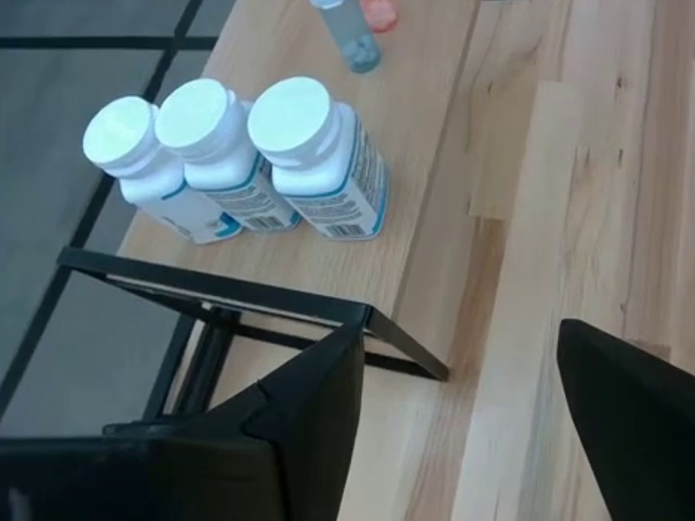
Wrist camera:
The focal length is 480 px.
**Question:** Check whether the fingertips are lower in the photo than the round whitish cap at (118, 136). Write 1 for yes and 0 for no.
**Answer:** 1.

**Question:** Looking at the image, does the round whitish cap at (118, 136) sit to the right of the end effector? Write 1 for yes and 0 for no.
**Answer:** 0

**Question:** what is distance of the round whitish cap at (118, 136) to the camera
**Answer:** Around 0.229 metres.

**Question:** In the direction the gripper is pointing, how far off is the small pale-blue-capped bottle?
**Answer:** Approx. 0.212 metres.

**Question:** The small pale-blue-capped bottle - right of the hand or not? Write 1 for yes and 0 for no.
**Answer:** 0

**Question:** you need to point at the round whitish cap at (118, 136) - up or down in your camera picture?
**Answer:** Up, as the camera sees it.

